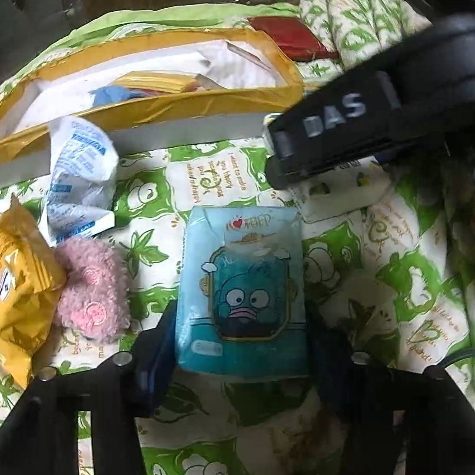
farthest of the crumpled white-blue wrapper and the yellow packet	the crumpled white-blue wrapper
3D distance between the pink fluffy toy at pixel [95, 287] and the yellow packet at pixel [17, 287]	3.6 centimetres
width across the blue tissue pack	4.9 centimetres
